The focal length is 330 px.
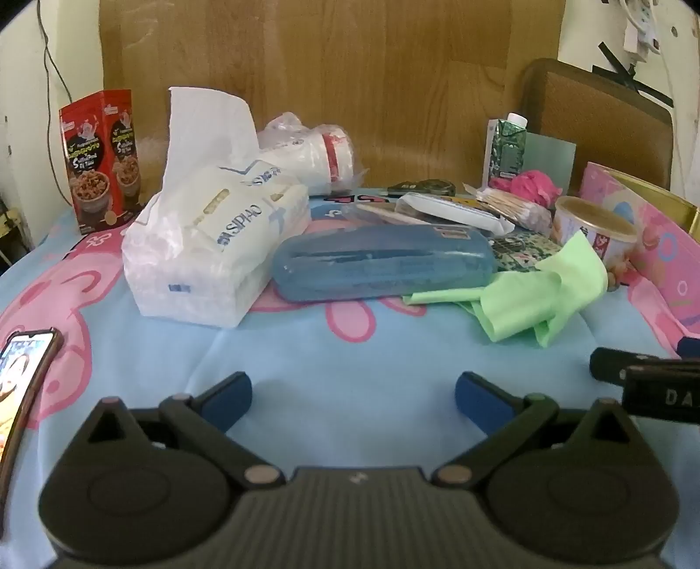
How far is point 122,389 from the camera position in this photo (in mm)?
135

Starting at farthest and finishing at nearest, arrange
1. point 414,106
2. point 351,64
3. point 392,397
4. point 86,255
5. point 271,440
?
point 414,106, point 351,64, point 86,255, point 392,397, point 271,440

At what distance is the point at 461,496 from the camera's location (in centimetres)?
5.1

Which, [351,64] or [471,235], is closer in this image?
[471,235]

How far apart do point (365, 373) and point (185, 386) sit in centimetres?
9.2

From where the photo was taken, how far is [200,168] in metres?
0.17

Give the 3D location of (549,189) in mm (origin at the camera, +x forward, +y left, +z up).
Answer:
(319, -224, 133)

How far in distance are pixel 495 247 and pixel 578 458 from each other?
188 mm

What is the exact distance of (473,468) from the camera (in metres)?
0.06

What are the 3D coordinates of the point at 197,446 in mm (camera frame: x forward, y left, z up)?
(67, 40, -35)

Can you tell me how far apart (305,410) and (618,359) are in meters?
0.16

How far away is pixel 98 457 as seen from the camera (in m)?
0.05

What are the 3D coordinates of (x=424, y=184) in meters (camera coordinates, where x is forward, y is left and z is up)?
(0.384, -0.081, 0.148)

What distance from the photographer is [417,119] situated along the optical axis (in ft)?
1.31

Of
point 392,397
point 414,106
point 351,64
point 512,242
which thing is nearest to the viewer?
point 392,397

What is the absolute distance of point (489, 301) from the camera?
17.9cm

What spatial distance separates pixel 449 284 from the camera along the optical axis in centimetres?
19.1

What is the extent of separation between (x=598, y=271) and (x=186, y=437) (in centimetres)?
21.1

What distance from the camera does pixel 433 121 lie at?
0.40 m

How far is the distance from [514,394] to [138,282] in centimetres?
22.3

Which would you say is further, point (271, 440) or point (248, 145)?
point (248, 145)

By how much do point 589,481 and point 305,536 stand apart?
0.185 feet
